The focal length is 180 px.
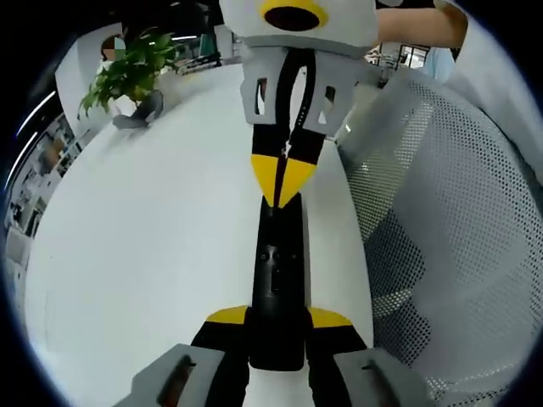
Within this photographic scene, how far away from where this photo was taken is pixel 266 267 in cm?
12.9

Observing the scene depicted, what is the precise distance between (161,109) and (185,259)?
1.600 feet

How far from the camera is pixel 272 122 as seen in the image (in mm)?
108

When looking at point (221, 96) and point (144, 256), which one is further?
point (221, 96)

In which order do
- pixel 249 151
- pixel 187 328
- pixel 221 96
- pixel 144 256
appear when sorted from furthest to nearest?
pixel 221 96 → pixel 249 151 → pixel 144 256 → pixel 187 328

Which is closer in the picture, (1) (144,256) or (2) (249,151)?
(1) (144,256)

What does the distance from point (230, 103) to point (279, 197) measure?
1.193ft

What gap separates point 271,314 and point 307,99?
0.143 m

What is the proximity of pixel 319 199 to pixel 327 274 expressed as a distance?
0.079 m

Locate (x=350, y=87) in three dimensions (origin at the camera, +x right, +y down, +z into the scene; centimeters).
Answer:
(4.4, -8.3, 8.5)

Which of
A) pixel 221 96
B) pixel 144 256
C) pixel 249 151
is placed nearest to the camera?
pixel 144 256

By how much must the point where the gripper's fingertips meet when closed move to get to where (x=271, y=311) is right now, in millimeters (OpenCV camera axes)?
(-4, 10, -19)

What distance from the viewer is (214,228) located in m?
0.166

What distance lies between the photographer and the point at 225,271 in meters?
0.143

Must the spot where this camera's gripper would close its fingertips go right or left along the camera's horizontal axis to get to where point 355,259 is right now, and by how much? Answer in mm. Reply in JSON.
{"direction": "right", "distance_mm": 68}

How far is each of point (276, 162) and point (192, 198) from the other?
4.72 inches

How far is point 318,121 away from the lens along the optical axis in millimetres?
104

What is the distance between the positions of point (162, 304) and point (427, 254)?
0.851ft

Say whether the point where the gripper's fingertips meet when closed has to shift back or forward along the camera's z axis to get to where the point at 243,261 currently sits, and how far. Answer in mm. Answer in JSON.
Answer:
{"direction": "forward", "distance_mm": 24}

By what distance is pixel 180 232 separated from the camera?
164 millimetres

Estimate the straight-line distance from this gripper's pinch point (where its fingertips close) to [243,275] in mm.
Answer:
34

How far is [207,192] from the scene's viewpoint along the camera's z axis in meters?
0.193

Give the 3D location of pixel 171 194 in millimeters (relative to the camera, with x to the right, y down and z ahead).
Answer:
(-138, -30, 193)

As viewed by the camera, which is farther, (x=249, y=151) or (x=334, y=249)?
(x=249, y=151)

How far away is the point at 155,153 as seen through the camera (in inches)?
9.95

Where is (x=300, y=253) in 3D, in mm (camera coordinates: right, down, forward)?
(15, 27, 137)

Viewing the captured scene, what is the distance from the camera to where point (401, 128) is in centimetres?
15.5
